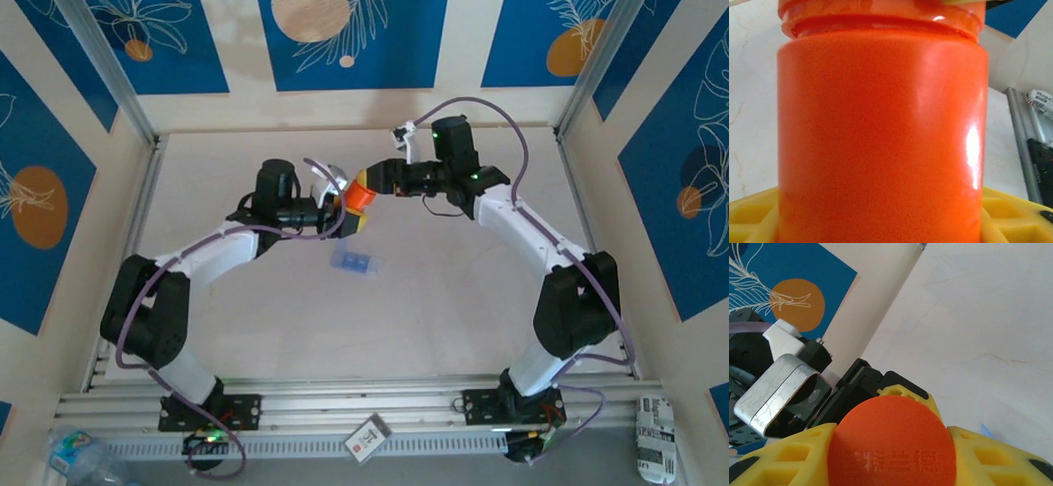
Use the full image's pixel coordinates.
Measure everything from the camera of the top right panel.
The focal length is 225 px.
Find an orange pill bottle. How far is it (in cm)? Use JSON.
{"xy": [880, 134], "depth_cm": 4.8}
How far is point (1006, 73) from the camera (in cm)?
64.0
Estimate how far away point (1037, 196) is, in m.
0.385
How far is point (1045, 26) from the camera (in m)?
0.545
